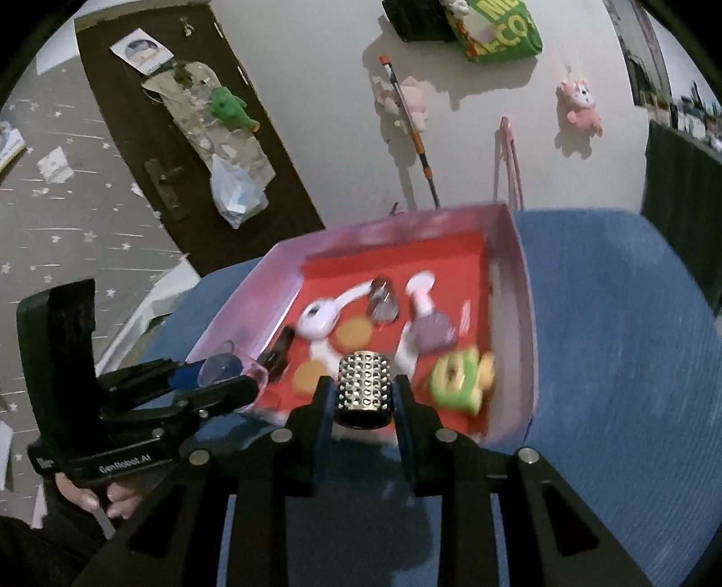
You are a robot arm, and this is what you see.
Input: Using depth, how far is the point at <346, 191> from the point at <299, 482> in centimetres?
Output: Roughly 146.7cm.
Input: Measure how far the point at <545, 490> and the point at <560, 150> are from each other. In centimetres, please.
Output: Around 133.2cm, point to point.
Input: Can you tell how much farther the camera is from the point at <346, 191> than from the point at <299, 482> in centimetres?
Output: Just about 129.5cm.
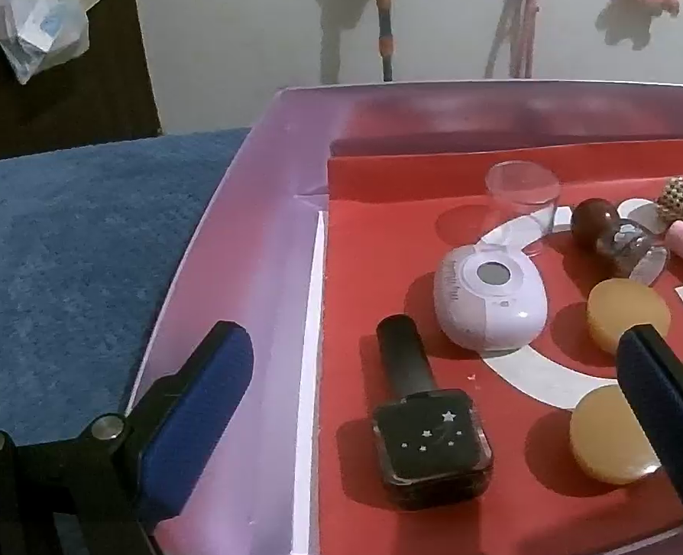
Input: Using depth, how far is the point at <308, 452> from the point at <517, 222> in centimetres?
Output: Roughly 14.3cm.
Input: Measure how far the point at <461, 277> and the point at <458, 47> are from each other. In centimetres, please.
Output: Around 113.0cm, point to point.
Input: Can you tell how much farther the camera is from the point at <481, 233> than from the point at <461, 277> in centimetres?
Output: Just about 5.2cm.
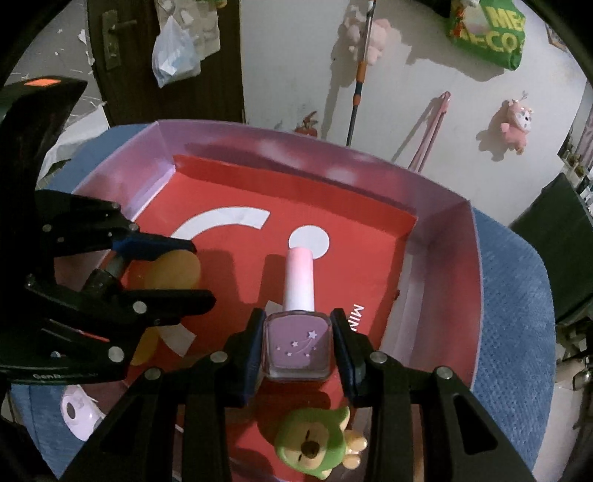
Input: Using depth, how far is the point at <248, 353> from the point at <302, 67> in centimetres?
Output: Roughly 124.4cm.
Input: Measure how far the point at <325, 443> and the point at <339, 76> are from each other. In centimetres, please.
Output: Around 121.7cm, point to point.
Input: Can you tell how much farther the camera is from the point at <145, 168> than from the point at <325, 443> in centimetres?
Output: Just about 11.9cm.
